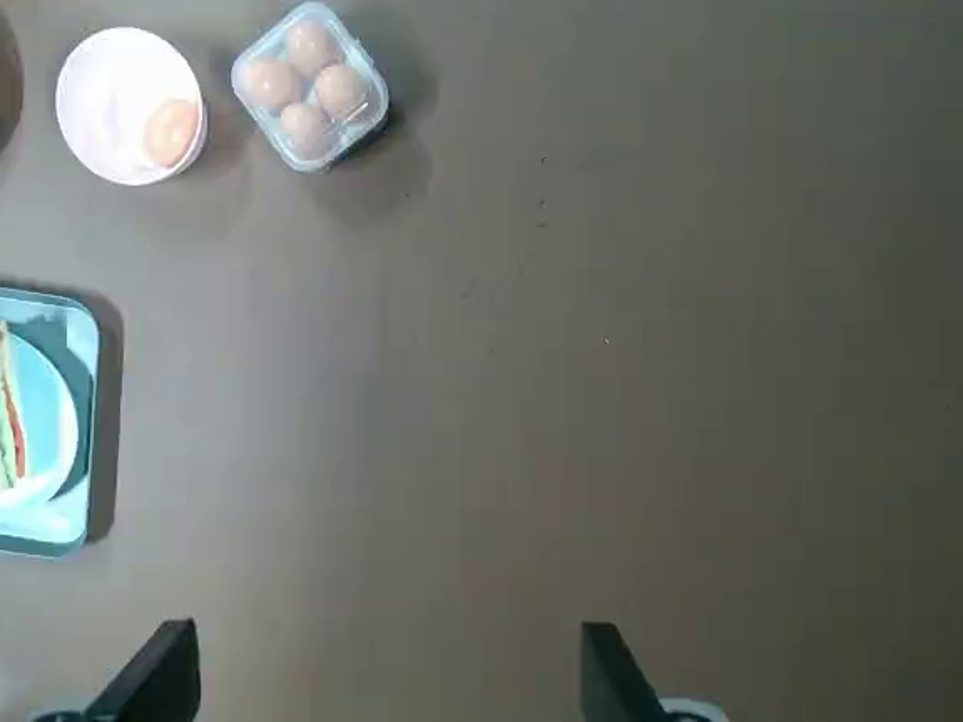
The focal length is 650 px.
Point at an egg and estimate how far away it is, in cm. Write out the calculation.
Position in the image: (311, 42)
Opposite edges: (289, 59), (330, 34)
Apparent size = √((330 − 289)² + (59 − 34)²) = 48 px
True size ≈ 3.7 cm
Distance = focal length × true size ÷ apparent size = 650 × 3.7 ÷ 48 = 50.1 cm
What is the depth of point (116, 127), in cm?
54.3
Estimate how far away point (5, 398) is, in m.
0.568
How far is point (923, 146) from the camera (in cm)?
55.3
